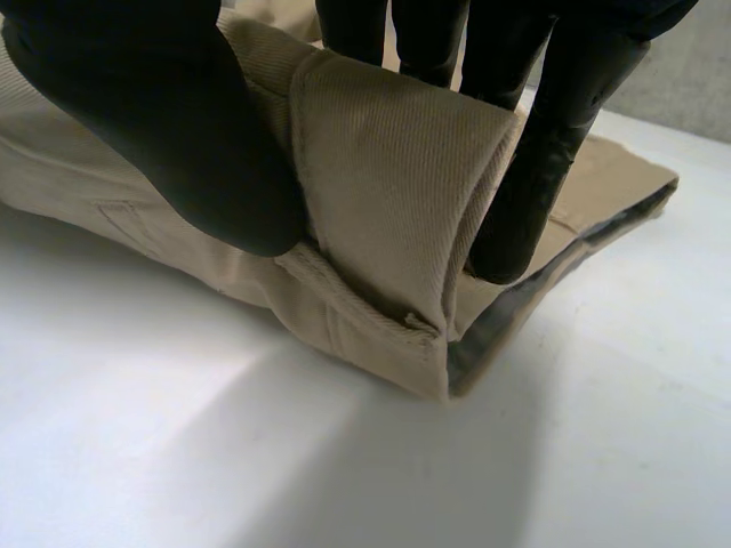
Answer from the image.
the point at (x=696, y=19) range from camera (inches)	20.9
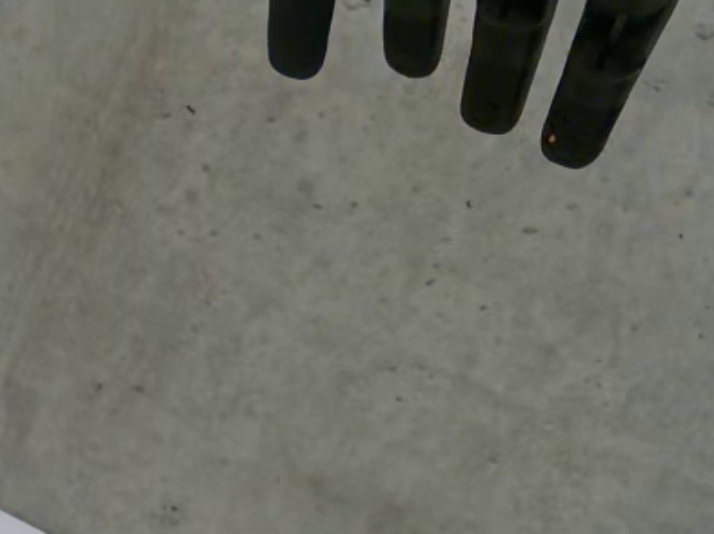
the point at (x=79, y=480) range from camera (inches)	25.5
